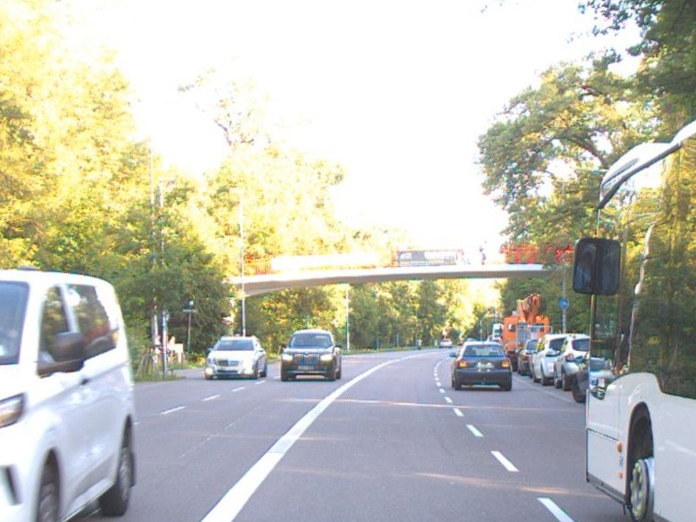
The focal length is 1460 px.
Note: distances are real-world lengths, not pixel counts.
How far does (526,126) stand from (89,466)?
208ft

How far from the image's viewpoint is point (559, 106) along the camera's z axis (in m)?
70.7

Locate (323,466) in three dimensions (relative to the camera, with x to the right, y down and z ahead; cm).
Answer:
(-29, 234, 1728)

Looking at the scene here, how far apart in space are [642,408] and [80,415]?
405 centimetres

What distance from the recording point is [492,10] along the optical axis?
26.7 metres

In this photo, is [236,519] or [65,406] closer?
[65,406]

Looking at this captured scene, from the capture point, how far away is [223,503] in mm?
13338

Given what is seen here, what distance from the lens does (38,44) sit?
45635mm

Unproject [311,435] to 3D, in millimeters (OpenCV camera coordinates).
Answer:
(-579, 2630, 23058)

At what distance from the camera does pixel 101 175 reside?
71.4m

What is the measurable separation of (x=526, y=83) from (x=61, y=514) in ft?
222

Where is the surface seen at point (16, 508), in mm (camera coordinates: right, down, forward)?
(-2158, 1541, 9496)

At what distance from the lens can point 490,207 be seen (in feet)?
260

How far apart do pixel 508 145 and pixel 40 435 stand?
64425mm

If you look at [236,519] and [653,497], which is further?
[236,519]

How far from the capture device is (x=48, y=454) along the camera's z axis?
9677mm

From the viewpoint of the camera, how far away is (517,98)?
74.9 meters

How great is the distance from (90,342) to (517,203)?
6815 cm

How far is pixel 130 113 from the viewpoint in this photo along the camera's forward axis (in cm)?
7230

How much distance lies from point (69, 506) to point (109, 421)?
1.51 meters
